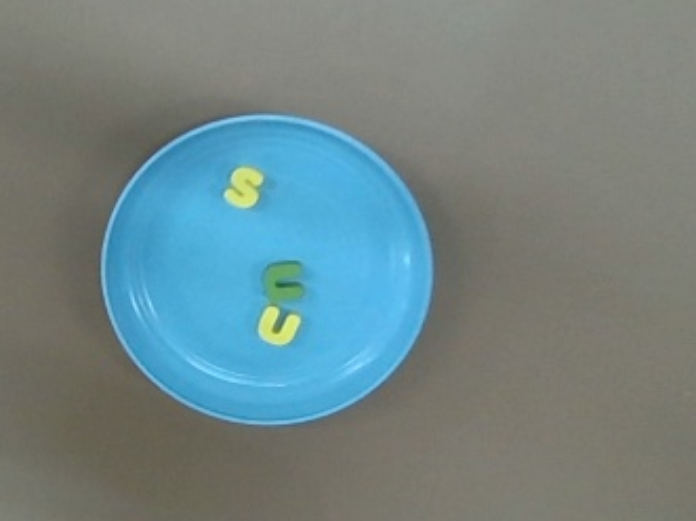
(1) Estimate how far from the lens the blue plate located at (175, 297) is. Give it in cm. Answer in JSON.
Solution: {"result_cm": 50.3}
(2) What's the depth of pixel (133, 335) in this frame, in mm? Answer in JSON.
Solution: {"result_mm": 495}
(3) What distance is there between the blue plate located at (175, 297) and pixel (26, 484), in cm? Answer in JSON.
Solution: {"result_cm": 18.5}
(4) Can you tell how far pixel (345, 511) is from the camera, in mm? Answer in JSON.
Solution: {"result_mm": 572}
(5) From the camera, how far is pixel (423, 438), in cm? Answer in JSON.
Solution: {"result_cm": 55.7}
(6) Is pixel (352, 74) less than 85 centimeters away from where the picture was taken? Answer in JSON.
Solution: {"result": true}
